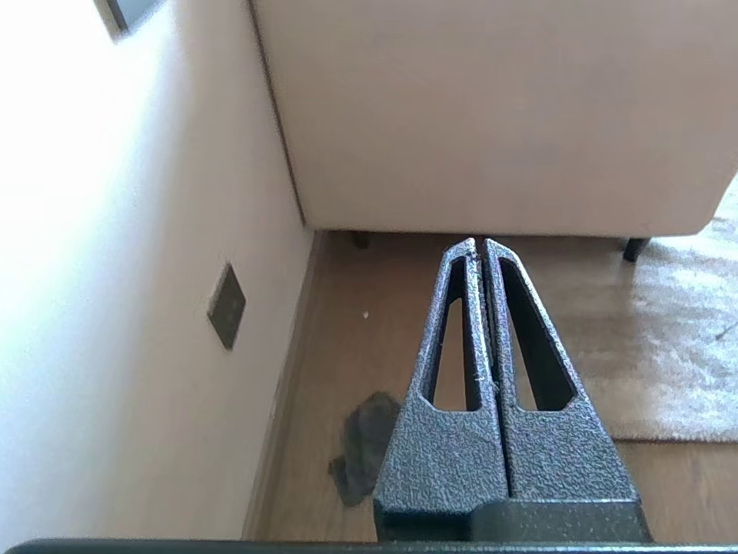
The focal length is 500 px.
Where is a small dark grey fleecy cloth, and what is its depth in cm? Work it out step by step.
Pixel: (369, 424)
Edge pixels: (342, 501), (380, 392)
Apparent size = √((380 − 342)² + (501 − 392)²) = 115 px
Actual size ≈ 20.5 cm
Depth = focal length × actual size ÷ apparent size = 500 × 20.5 ÷ 115 = 89.1 cm
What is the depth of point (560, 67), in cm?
77.0
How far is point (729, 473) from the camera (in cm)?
88.6
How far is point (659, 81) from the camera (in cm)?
78.6
